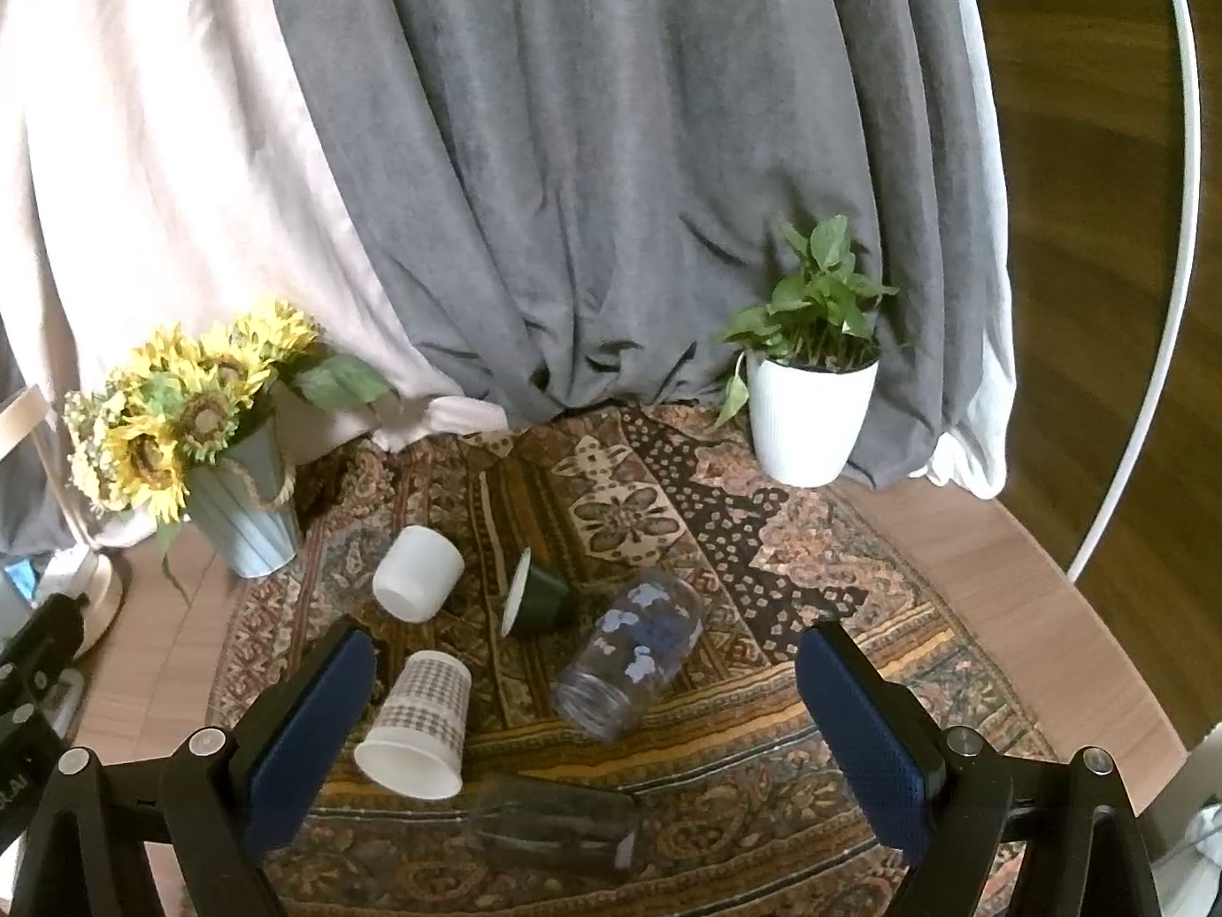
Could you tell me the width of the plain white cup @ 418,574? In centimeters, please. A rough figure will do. 6 cm
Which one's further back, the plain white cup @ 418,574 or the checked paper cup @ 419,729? the plain white cup
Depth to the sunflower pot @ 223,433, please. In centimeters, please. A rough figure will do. 37 cm
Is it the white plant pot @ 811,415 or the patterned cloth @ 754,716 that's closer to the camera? the patterned cloth
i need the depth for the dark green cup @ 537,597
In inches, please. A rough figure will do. 16 in
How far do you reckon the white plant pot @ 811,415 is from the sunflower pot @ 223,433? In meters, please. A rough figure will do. 0.53 m
